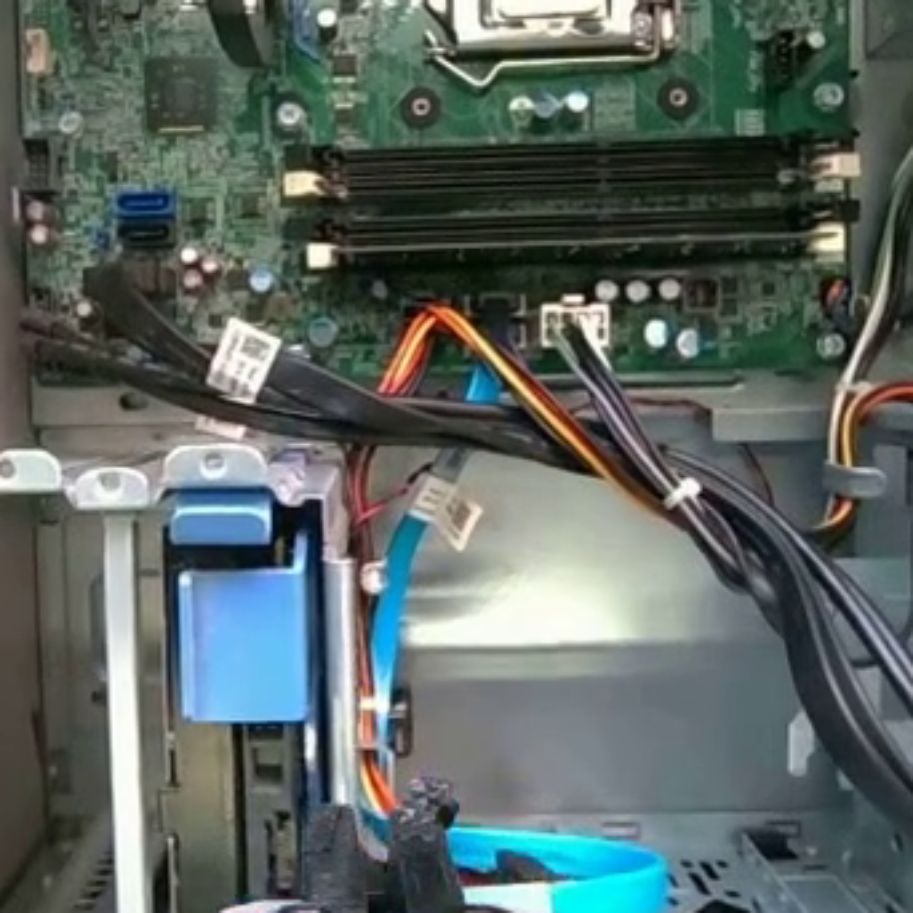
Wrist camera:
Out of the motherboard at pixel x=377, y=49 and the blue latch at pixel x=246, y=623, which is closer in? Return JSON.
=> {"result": "blue latch"}
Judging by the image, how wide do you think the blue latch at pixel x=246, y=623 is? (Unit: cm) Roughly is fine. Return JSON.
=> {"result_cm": 2}
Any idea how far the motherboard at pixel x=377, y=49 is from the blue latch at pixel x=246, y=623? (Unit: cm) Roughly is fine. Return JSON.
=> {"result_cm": 20}
